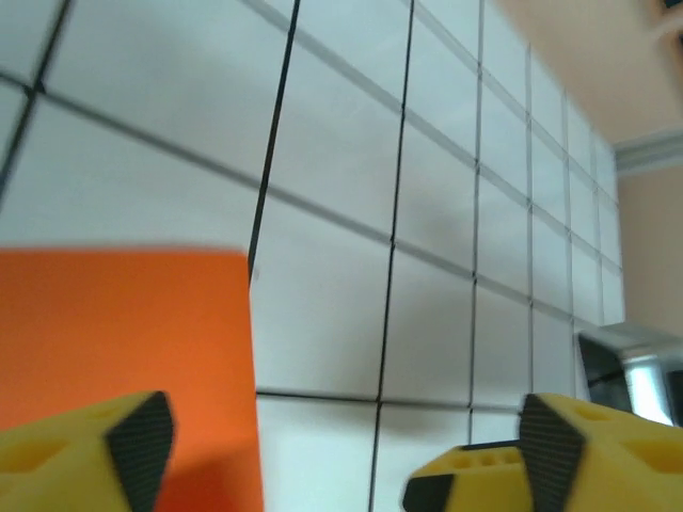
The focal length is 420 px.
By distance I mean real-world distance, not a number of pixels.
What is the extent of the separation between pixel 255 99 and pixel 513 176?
288 mm

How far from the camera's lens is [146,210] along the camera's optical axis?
17.6cm

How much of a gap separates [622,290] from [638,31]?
0.337 metres

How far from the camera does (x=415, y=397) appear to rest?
27.3cm

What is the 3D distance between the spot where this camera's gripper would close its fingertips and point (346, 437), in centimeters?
15.2

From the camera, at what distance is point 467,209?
1.135ft

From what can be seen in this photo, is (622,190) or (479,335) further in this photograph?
(622,190)

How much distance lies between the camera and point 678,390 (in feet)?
0.459

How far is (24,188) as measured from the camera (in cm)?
14.8

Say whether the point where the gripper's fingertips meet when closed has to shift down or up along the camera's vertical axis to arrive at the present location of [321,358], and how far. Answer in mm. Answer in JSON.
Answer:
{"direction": "down", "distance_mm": 20}

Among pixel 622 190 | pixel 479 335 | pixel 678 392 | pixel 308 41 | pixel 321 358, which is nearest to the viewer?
pixel 678 392

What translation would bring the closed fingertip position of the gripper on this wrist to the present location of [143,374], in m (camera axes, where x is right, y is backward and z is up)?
(-0.079, -0.072, -0.012)

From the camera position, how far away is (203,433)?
0.587 feet

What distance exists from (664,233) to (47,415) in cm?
78.6

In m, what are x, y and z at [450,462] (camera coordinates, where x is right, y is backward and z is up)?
(0.051, -0.192, -0.094)

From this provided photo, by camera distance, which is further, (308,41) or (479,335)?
(479,335)

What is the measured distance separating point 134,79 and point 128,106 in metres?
0.013

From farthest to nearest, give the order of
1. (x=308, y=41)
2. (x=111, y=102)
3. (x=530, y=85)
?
1. (x=530, y=85)
2. (x=308, y=41)
3. (x=111, y=102)

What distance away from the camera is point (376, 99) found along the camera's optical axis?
285 millimetres

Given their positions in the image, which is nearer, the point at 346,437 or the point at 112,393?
the point at 112,393

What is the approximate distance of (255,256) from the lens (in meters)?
0.208

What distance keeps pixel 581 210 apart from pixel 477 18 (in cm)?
27.3

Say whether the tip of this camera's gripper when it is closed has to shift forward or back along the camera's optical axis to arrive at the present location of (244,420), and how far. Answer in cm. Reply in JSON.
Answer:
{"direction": "forward", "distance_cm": 9.8}

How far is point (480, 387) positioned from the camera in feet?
1.069

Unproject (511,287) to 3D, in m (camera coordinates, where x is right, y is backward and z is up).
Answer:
(0.155, -0.380, -0.026)

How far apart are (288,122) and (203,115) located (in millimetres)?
50

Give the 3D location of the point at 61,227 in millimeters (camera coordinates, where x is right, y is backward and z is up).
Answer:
(-103, -154, 11)
